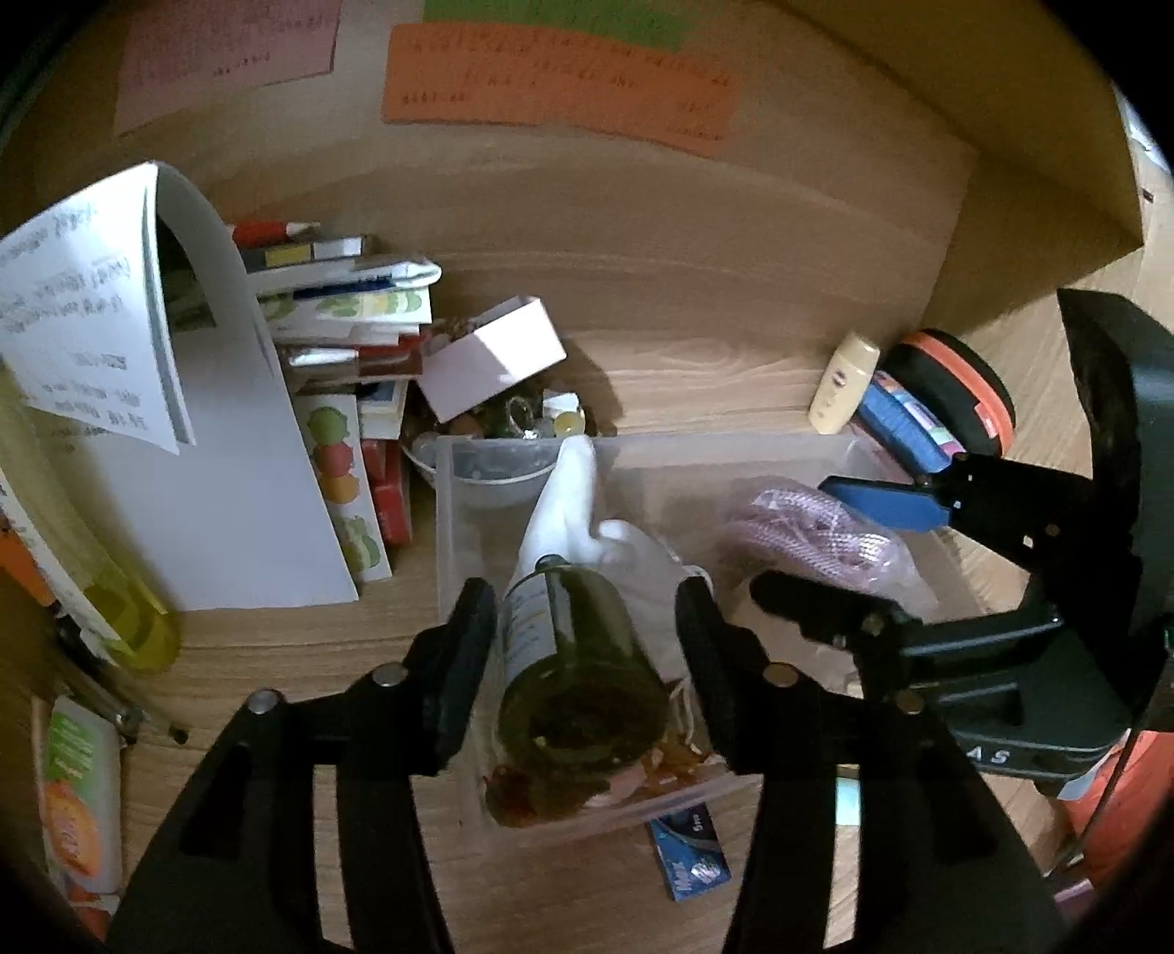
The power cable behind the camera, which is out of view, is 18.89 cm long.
**Question:** how long is the white box at (492,360) actually, not in the image
Tell me briefly.
**Answer:** Roughly 71 millimetres.

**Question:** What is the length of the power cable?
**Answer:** 18.89 cm

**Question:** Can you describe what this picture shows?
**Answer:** Black gripper jaws reach around a dark green bottle in a clear plastic bin, on a wooden surface with papers, booklets, pouches and other small items around it.

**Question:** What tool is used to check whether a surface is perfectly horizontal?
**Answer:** A spirit level

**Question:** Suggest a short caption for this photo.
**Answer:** Gripper over a bin on a cluttered wooden shelf

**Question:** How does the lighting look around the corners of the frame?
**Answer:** Dark, with black vignetting

